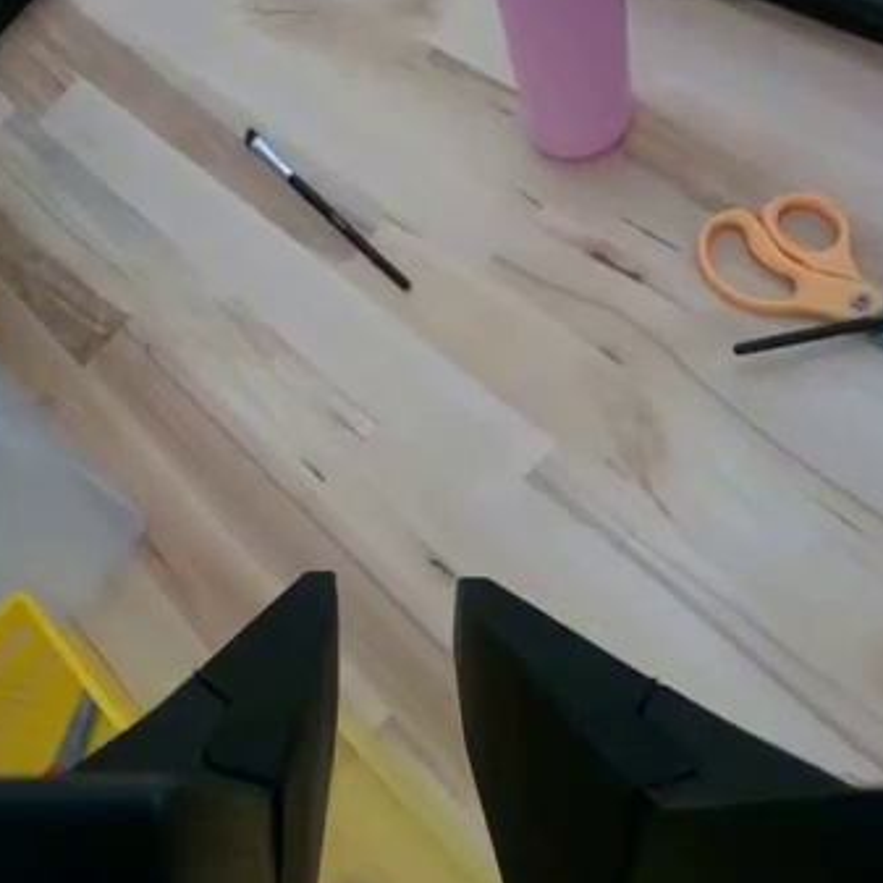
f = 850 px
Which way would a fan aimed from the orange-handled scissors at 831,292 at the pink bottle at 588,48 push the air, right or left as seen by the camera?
left
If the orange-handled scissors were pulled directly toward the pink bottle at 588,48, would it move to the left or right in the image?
left
